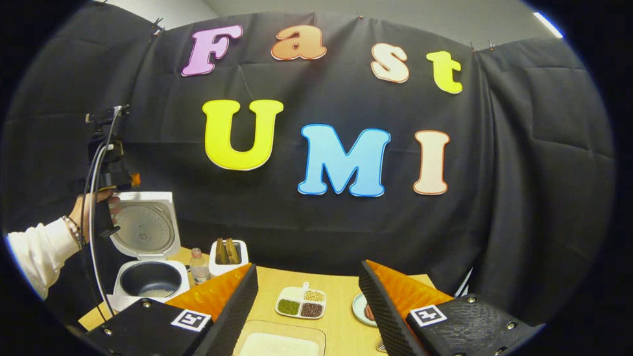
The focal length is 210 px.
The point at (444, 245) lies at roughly 0.823 m from the camera.
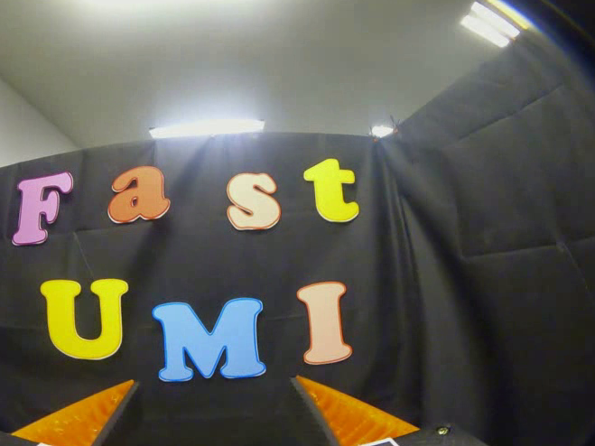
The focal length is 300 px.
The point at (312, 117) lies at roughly 3.065 m from the camera.
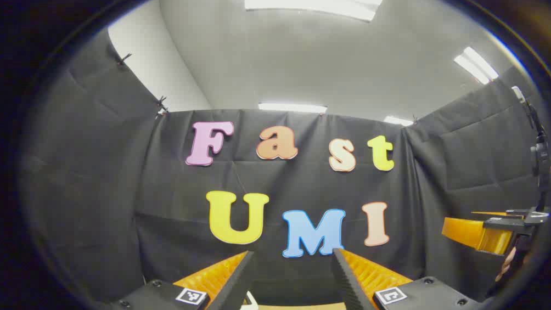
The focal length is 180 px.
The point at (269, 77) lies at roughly 2.705 m from the camera.
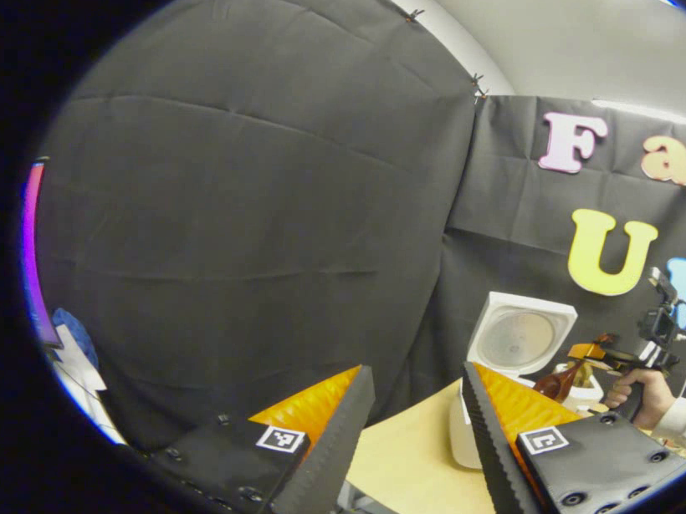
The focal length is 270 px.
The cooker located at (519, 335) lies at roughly 0.553 m from the camera.
